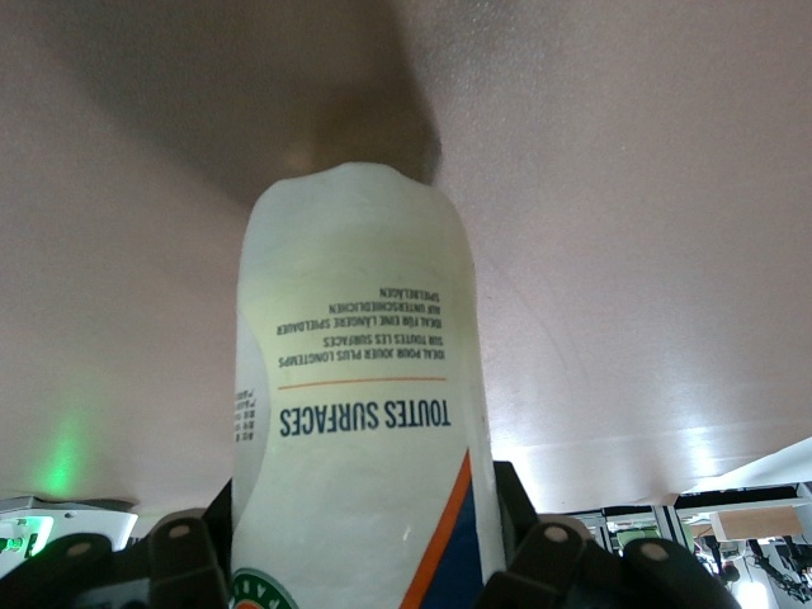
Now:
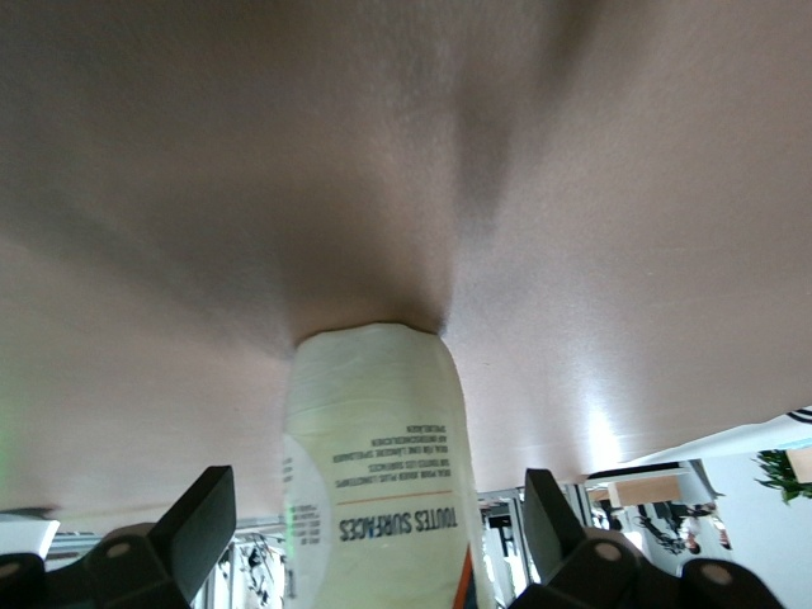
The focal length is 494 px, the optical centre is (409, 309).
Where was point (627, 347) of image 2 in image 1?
[651, 273]
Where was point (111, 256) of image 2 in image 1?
[74, 135]
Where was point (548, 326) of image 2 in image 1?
[546, 237]
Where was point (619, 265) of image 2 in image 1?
[595, 134]
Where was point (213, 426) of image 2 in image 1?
hidden
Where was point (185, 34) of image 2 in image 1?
out of view
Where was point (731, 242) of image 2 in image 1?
[721, 91]
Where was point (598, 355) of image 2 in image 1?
[621, 287]
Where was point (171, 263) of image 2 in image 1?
[131, 143]
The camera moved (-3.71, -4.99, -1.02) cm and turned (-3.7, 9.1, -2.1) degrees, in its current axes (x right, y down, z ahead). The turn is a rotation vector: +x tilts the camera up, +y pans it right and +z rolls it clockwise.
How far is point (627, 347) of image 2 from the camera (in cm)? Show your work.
In image 1: (651, 273)
Lens distortion: small
Without the rotation = (651, 273) rotated by (3.7, -9.1, 2.1) degrees = (563, 251)
Parallax in y = 251 - 347 = -96 px
Pixels from centre = 251 - 309 = -58 px
Depth = (focal length * move down - pixels from centre * move ahead) / parallax = (494 * (-4.99) - (-58) * (-1.02)) / (-96) = (-2465.06 - 59.16) / (-96) = -2524.22 / (-96) = 26.3 cm
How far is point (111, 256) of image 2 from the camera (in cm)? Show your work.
In image 1: (74, 135)
Lens distortion: small
Without the rotation = (74, 135) rotated by (3.7, -9.1, 2.1) degrees = (-59, 55)
Parallax in y = 55 - 256 = -201 px
Pixels from centre = 55 - 309 = -254 px
Depth = (focal length * move down - pixels from centre * move ahead) / parallax = (494 * (-4.99) - (-254) * (-1.02)) / (-201) = (-2465.06 - 259.08) / (-201) = -2724.14 / (-201) = 13.6 cm
